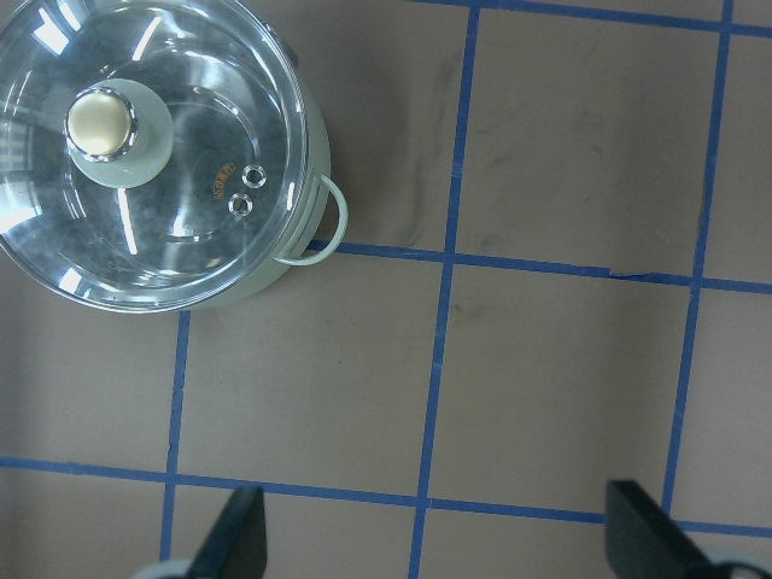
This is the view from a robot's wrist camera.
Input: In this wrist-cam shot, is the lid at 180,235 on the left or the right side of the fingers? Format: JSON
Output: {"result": "left"}
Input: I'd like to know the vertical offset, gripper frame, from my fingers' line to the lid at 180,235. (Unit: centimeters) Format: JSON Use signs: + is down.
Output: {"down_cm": -7.4}
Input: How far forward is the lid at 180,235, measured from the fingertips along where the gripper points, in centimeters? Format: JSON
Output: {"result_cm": 28.2}
